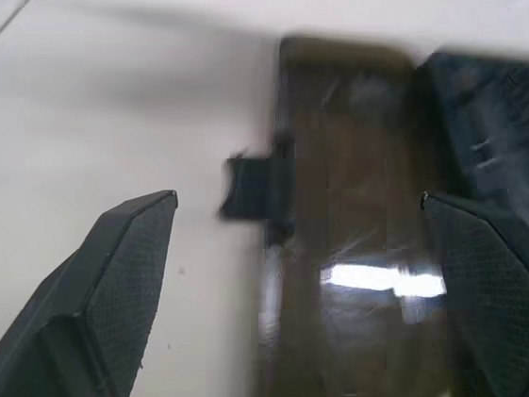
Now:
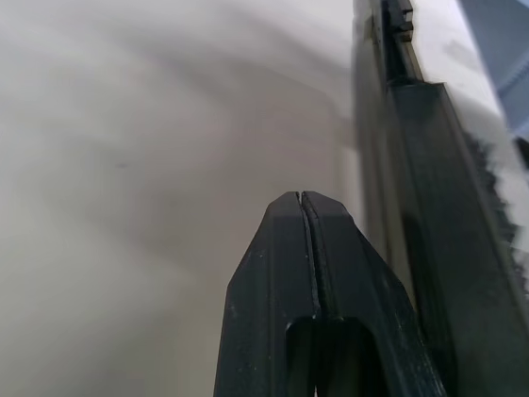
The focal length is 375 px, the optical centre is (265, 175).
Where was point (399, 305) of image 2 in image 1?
on the gripper
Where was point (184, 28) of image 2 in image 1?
[190, 73]
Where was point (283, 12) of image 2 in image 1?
out of view
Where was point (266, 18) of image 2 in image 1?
[271, 14]
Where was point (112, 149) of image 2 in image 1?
hidden
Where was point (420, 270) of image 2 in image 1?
on the gripper
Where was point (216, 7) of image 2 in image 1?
[215, 27]
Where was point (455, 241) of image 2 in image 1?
on the gripper
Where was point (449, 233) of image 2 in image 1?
on the gripper
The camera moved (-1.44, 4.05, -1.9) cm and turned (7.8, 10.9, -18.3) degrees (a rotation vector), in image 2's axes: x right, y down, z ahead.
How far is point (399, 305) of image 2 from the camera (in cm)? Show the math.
In image 1: it moves with the camera, so can't triangulate
Depth ≈ 6.3 cm
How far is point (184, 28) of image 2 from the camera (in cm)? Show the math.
In image 1: (190, 73)
Lens distortion: small
Without the rotation = (190, 73) rotated by (-7.8, -10.9, 18.3) degrees = (146, 92)
Shift in y = 92 - 28 = 64 px
Pixels from centre = 92 - 175 = -83 px
Depth = (focal length · move down - pixels from centre · move ahead) / shift = (375 · 4.05 - (-83) · (-1.9)) / 64 = (1518.75 - 157.7) / 64 = 1361.05 / 64 = 21.3 cm
